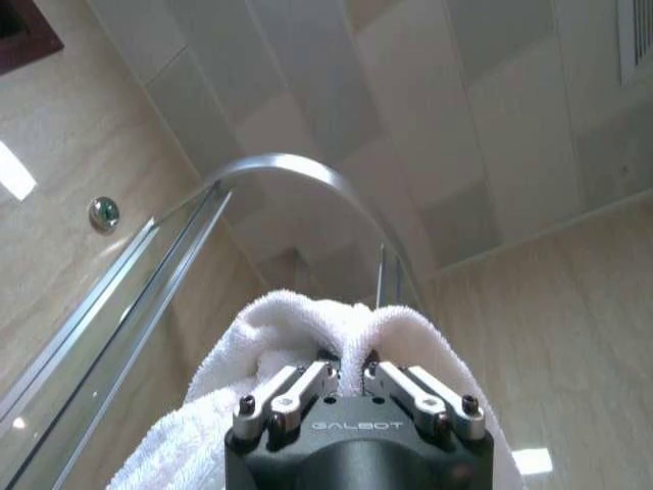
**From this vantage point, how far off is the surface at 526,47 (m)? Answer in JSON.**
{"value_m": 1.10}

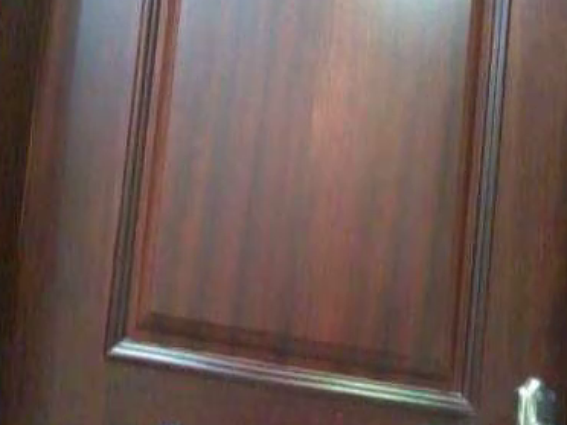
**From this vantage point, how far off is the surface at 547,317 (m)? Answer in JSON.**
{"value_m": 0.57}

